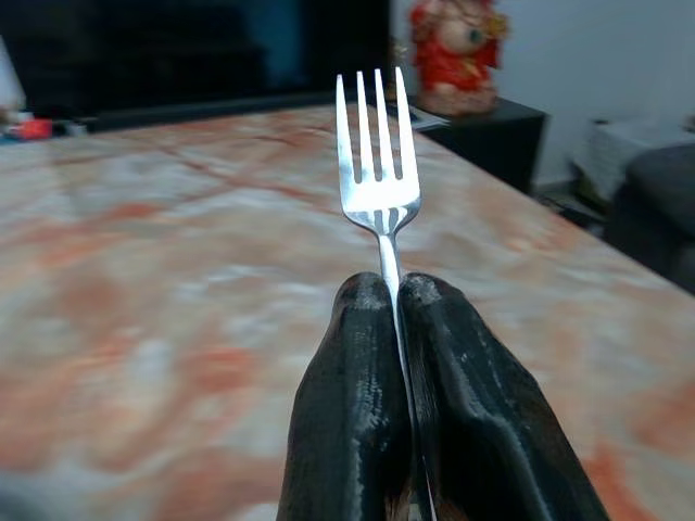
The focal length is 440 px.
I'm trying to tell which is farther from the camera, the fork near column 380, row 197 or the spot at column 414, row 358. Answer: fork near column 380, row 197
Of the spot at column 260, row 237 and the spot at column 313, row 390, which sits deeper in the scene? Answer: spot at column 260, row 237
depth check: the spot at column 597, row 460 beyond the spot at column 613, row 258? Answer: No.
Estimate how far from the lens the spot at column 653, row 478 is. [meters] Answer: 0.216
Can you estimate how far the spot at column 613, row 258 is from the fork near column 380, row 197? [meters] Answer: 0.344
